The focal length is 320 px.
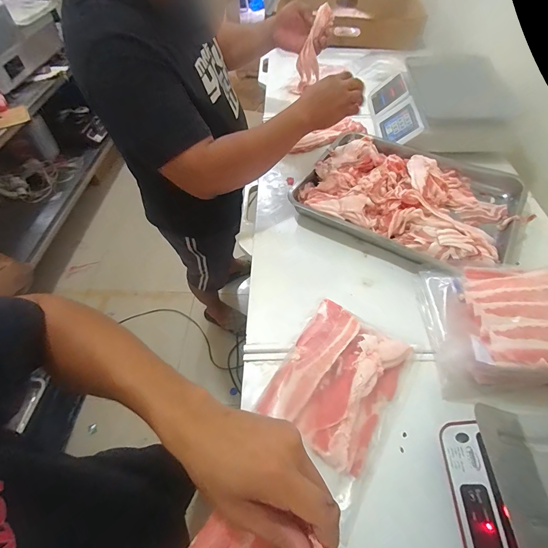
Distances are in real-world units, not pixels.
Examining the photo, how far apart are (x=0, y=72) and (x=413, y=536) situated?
7.306 ft

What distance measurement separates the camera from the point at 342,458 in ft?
1.426

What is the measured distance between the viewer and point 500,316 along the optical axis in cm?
48.5

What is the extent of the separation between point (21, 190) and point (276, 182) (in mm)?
1837

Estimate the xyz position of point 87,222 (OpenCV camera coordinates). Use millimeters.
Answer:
(-1178, -324, 2040)

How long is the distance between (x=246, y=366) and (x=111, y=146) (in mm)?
2060

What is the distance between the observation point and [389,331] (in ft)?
1.828

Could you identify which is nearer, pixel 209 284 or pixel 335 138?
pixel 335 138

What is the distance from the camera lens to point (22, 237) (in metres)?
1.905

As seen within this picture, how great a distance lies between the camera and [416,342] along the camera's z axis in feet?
1.762

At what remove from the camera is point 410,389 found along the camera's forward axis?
1.627 feet

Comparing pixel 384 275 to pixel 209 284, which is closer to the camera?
pixel 384 275

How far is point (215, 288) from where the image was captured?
56.75 inches

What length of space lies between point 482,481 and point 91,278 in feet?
6.812

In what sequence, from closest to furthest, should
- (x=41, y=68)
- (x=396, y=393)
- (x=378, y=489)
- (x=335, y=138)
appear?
(x=378, y=489) < (x=396, y=393) < (x=335, y=138) < (x=41, y=68)

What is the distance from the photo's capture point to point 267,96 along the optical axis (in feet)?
3.560

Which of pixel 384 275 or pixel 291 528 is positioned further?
pixel 384 275

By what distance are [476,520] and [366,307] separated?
0.318 metres

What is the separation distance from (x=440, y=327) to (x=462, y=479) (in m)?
0.202

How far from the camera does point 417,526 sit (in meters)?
0.393

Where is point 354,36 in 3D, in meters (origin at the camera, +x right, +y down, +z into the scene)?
(0.310, -0.918, 1.250)

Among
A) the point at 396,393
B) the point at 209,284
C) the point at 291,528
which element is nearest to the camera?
the point at 291,528

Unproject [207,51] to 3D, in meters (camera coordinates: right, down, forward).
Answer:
(-0.143, -0.477, 0.694)
